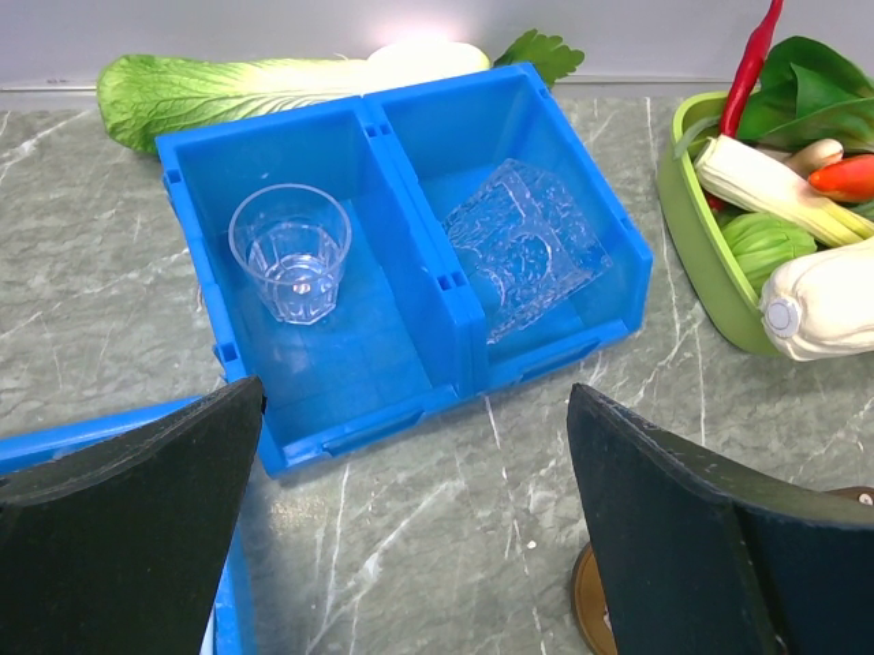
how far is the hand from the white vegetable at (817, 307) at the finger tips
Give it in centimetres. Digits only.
35

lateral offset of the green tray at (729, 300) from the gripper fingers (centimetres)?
26 right

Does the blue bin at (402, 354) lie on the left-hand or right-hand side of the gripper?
left

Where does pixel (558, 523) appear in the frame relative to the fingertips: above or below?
below

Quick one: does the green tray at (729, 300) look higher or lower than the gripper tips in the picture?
higher

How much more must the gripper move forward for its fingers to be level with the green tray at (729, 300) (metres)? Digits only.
0.24

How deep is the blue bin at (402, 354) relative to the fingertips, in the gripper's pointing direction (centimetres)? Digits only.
19

